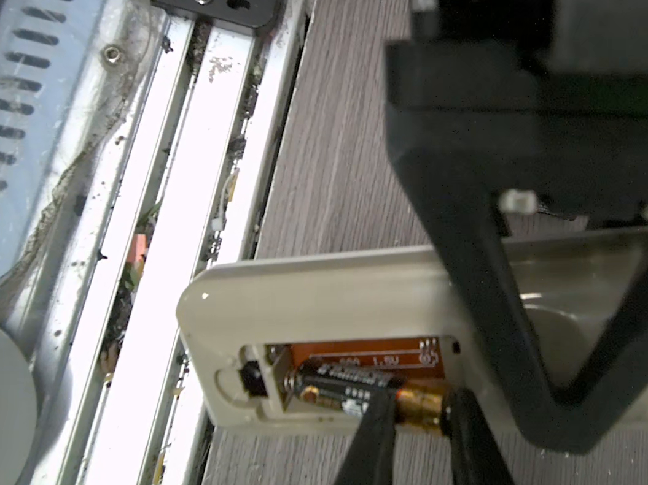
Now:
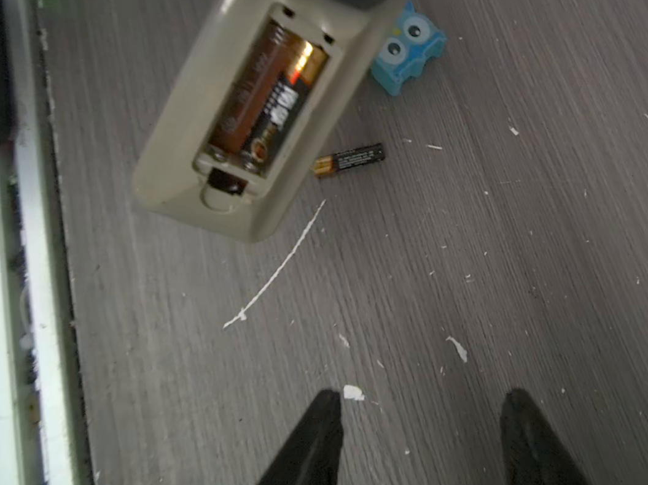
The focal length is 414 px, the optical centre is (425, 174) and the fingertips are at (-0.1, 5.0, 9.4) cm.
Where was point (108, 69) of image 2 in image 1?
[368, 8]
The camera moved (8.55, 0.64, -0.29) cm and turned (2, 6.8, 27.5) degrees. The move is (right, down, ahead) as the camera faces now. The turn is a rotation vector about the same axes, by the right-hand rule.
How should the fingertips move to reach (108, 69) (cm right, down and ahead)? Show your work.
Match in image 1: (368, 8)
Lens distortion: small
With the camera's turn undone = (368, 8) rotated by (-2, -6.8, -27.5) degrees = (250, 76)
Parallax in x = 250 − 108 = 142 px
Pixels from centre = 250 − 425 = -175 px
Depth = (focal length × move right − pixels from centre × move ahead) ÷ parallax = (414 × 8.55 − (-175) × (-0.29)) ÷ 142 = (3539.7 − 50.75) ÷ 142 = 3488.95 ÷ 142 = 24.6 cm
Right of the camera ≈ -18.8 cm
Down from the camera ≈ -5.9 cm
From the fingertips = (right, down, depth) − fingertips = (-18.8, -5.9, 24.6) − (-0.1, 5.0, 9.4) = (-18.7, -10.9, 15.2) cm
Between the fingers? no
